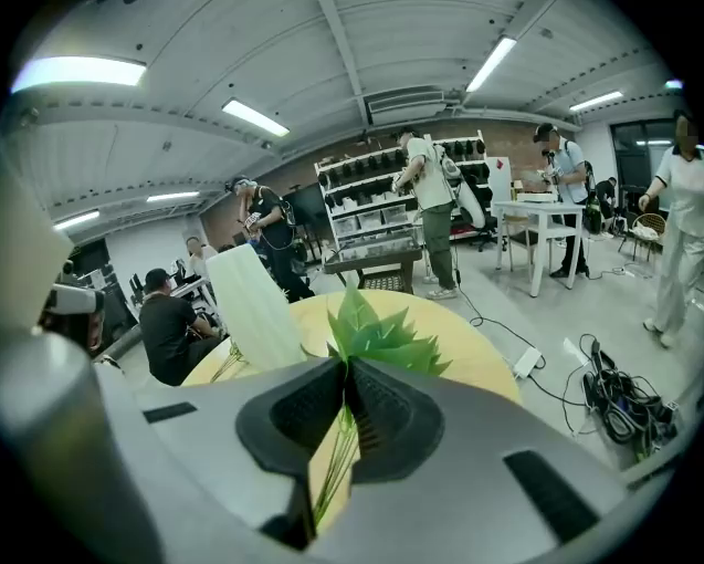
range to the spot at pixel column 439, row 137 ... 2.38 m.
the spot at pixel column 311, row 173 camera range ... 3.13 m.
the spot at pixel column 502, row 261 depth estimate ... 1.72 m.
Euclidean distance the spot at pixel column 439, row 137 to the spot at pixel column 313, row 263 ... 3.79 m.
depth at the spot at pixel column 216, row 222 ... 3.96 m.
how much farther the spot at pixel column 313, row 263 is than the spot at pixel column 292, row 361 ... 3.67 m.
lens-to-spot at pixel column 322, row 284 distance ... 2.60 m.
distance between the spot at pixel column 322, row 284 and the spot at pixel column 292, row 361 ... 2.47 m.
